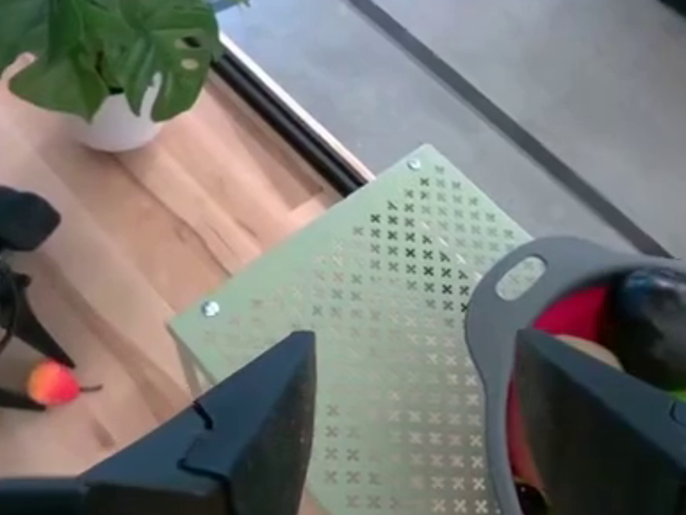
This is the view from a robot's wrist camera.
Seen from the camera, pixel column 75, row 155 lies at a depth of 51.6 centimeters.
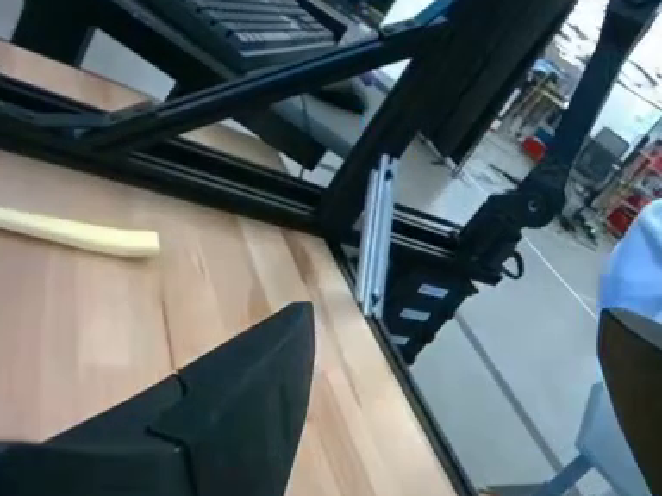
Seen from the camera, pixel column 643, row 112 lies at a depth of 399.6 centimeters.
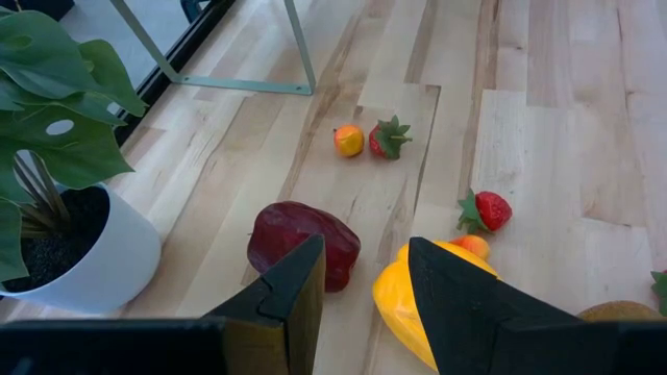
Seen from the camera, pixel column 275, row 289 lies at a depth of 6.9 centimeters.
